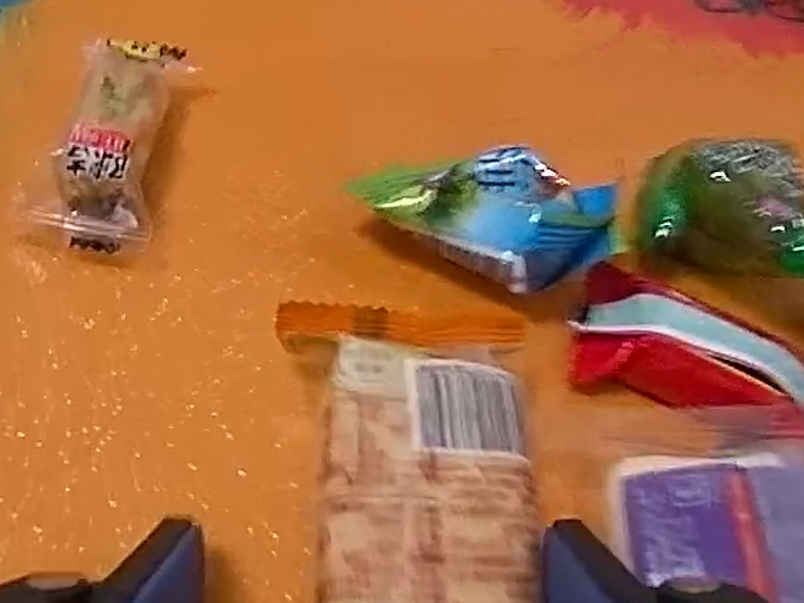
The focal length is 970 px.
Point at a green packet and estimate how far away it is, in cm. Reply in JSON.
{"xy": [725, 208], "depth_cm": 22.1}
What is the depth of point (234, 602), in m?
0.17
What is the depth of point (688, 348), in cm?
20.2
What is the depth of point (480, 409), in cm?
17.3
